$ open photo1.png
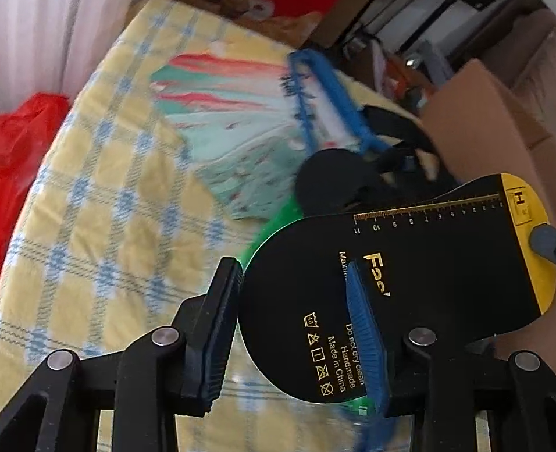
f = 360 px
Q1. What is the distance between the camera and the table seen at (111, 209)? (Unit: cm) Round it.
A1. 19

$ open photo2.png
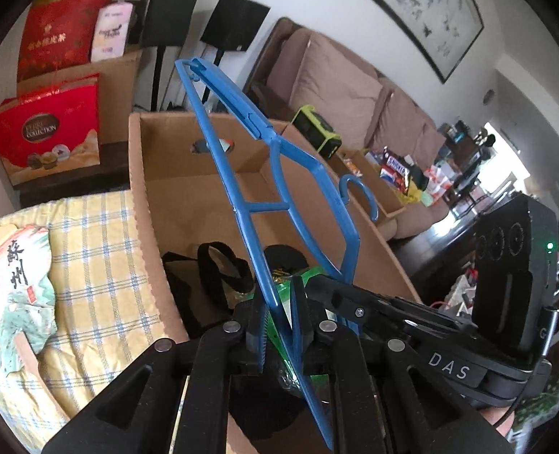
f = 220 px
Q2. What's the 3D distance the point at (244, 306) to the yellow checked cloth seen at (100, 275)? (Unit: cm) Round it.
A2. 20

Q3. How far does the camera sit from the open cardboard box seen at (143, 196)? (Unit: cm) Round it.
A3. 14

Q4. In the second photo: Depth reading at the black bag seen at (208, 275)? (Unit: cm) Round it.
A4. 23

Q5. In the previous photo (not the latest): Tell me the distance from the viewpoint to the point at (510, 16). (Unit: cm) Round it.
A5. 87

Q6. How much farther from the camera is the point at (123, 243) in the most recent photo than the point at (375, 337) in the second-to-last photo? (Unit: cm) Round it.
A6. 14

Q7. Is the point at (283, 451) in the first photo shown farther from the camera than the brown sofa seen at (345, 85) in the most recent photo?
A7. No.

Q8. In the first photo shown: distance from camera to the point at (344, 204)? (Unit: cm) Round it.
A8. 22

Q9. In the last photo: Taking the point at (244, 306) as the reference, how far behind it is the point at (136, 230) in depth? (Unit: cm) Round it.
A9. 14

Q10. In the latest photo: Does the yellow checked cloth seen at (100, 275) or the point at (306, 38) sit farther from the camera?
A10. point at (306, 38)

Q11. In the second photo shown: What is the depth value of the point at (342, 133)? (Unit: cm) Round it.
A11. 92

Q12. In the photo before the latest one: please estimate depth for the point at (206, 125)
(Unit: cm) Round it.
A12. 24

